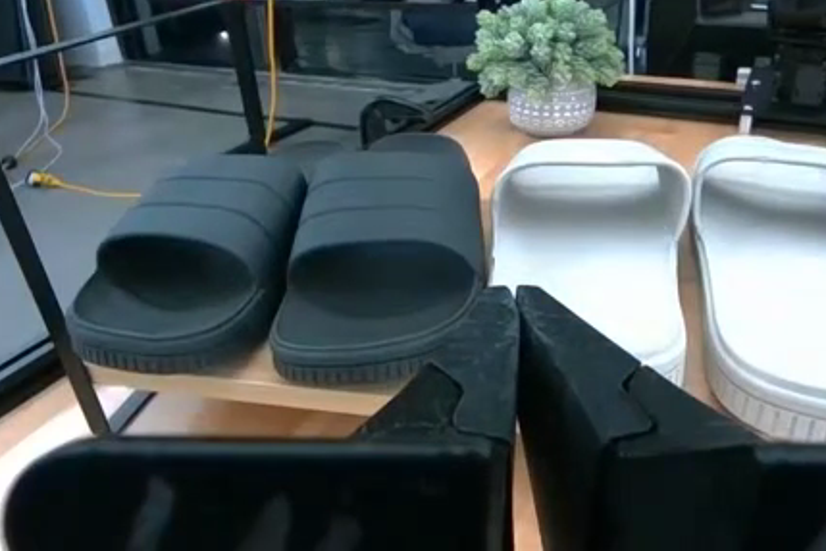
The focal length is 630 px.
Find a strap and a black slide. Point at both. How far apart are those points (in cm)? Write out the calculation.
Strap: at (738, 149), depth ≈ 35.0 cm
Black slide: at (176, 301), depth ≈ 27.6 cm
Difference in the image plane ≈ 29.3 cm
Depth difference = 35.0 − 27.6 = 7.4 cm
Straight-line distance = √(difference in the image plane² + depth difference²) = √(29.3² + 7.4²) = 30.2 cm
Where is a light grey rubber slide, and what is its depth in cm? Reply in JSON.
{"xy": [823, 367], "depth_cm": 22.9}
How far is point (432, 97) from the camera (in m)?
0.75
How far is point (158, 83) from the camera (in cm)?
413.1
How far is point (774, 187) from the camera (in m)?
0.34
